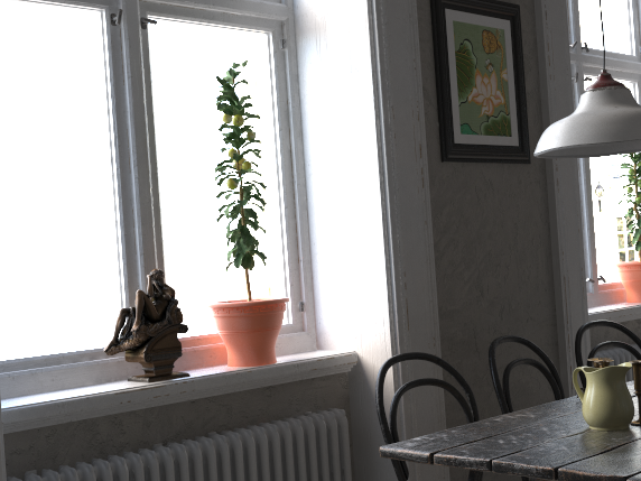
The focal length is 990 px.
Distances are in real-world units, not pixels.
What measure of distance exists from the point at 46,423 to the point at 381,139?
1397 mm

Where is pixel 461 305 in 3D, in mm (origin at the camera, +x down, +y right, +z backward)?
(232, 502, -3527)

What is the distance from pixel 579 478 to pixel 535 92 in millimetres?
2097

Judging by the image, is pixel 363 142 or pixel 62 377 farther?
pixel 363 142

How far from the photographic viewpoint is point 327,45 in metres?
3.44

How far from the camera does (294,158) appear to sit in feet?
11.6

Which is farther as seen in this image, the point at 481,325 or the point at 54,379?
the point at 481,325

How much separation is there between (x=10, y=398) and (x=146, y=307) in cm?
45

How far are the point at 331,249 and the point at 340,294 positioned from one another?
0.53 feet

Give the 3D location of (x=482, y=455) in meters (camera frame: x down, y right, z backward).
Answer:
(0.52, 0.39, -2.38)

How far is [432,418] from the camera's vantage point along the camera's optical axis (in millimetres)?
3343

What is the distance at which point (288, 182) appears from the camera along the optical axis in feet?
11.6

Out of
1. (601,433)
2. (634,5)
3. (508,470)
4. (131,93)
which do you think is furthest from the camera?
(634,5)

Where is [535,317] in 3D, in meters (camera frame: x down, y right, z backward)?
(0.30, 0.83, -3.82)

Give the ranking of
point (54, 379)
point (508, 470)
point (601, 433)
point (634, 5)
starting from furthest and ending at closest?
point (634, 5) → point (54, 379) → point (601, 433) → point (508, 470)

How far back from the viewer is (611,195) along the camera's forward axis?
11.6m

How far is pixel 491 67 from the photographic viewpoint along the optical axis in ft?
12.2

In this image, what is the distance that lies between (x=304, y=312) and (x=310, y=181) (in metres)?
0.47

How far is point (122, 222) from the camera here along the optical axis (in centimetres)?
307

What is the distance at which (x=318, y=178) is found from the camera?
3.50 m

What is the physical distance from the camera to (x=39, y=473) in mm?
2647

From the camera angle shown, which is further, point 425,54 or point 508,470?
point 425,54

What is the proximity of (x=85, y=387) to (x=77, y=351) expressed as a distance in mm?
124
